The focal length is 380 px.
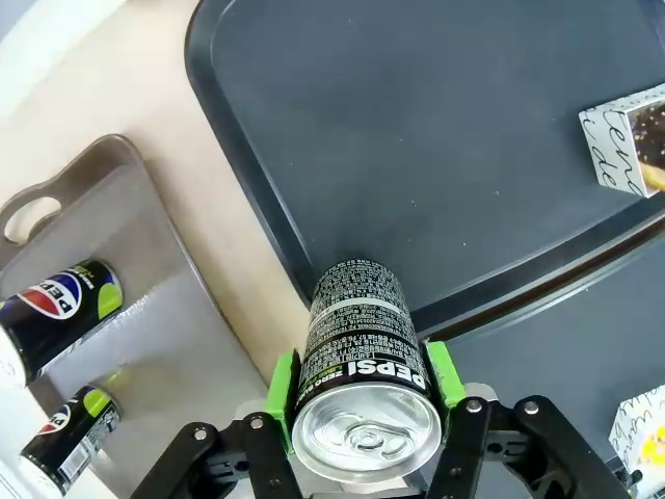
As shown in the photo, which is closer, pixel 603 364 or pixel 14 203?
pixel 14 203

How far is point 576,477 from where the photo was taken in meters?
0.066

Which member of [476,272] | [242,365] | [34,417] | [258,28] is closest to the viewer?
[258,28]

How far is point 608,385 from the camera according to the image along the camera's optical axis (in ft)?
0.842

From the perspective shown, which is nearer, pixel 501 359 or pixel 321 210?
pixel 321 210

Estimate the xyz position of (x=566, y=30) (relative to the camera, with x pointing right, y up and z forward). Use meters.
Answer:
(0.155, 0.149, 0.183)

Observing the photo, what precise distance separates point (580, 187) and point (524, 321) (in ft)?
0.339

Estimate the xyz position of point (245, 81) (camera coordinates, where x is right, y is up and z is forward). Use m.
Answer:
(-0.054, 0.109, 0.215)

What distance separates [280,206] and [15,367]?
0.194 metres

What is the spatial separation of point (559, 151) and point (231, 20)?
0.229m

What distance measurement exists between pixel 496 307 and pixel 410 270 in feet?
0.224

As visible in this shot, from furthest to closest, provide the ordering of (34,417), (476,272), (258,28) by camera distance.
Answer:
1. (34,417)
2. (476,272)
3. (258,28)

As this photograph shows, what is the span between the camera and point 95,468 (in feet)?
1.056

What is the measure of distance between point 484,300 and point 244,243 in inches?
6.61

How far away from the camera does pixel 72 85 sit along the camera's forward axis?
0.223 metres

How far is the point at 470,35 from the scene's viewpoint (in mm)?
194

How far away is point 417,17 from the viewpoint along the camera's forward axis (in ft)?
0.638

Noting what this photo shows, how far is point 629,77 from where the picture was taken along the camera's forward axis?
18.4 centimetres

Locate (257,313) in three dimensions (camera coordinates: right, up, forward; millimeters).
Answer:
(-53, -42, 262)

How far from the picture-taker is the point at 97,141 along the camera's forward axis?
20.8 cm

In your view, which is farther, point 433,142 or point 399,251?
point 399,251

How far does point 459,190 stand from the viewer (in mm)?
224

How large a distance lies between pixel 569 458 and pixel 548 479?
1.1 centimetres
